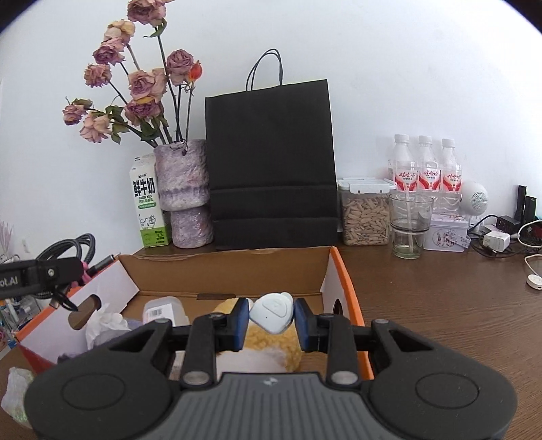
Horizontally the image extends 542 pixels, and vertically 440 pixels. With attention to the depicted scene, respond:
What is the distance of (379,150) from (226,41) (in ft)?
1.505

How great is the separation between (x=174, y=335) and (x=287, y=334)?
123 millimetres

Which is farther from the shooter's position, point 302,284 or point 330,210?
point 330,210

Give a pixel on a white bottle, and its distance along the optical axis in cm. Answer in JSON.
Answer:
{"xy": [162, 310], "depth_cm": 21.1}

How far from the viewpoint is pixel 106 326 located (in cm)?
22.6

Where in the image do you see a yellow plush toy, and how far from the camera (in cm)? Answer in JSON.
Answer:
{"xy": [267, 348], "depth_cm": 18.0}

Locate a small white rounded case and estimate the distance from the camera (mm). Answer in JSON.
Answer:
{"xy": [272, 312], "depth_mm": 135}

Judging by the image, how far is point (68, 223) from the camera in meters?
0.782

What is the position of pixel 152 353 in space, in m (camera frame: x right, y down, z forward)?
(-0.035, 0.032, 0.064)

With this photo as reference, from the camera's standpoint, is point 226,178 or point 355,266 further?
point 226,178

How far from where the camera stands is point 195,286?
1.155 feet

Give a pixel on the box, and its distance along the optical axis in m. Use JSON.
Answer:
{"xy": [342, 281], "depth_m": 0.236}

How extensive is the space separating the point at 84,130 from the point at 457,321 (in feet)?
2.326

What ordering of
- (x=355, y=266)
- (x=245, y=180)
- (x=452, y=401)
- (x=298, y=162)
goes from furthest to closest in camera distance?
(x=245, y=180) > (x=298, y=162) > (x=355, y=266) > (x=452, y=401)

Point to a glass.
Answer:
(410, 226)

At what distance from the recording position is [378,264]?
0.406 metres

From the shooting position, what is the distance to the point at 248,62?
480 millimetres

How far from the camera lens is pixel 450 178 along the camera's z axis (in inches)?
17.48

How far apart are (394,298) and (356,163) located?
336mm

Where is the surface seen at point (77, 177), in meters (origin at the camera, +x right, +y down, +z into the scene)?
(-0.713, -0.245, 0.696)

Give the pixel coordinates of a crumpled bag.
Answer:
[15, 396]

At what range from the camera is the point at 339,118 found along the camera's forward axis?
1.631 ft

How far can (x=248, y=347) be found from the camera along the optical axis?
181 mm
